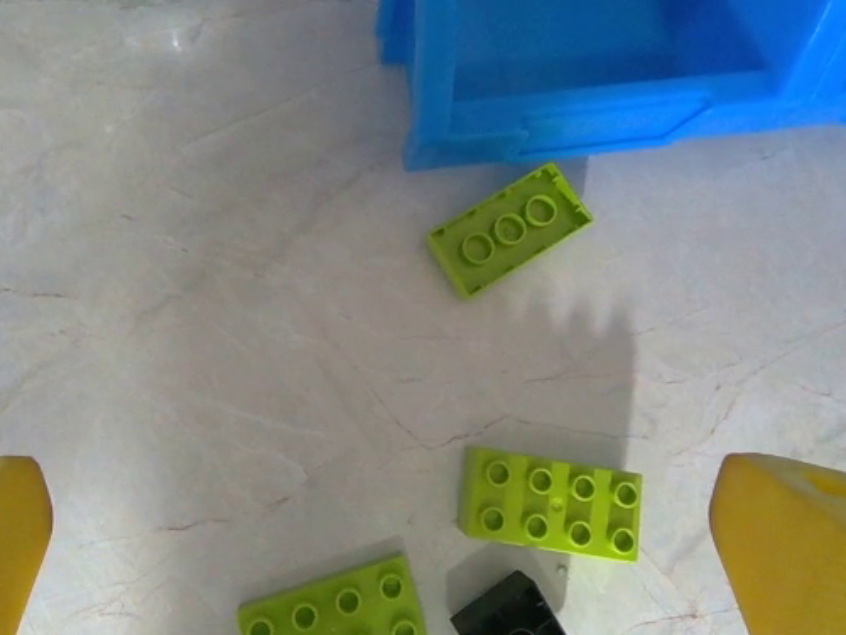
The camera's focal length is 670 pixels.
[request] Picture the gripper moving 340 mm forward the way it points: would its fingertips end up past the green brick seen at (478, 247)?
[reply] Yes
[request] Would the gripper be described as being to the right of the green brick seen at (478, 247)?
[reply] No
[request] On screen, must the lime eight-stud brick seen at (358, 607) move down or up to reach the green brick seen at (478, 247)?
[reply] Up
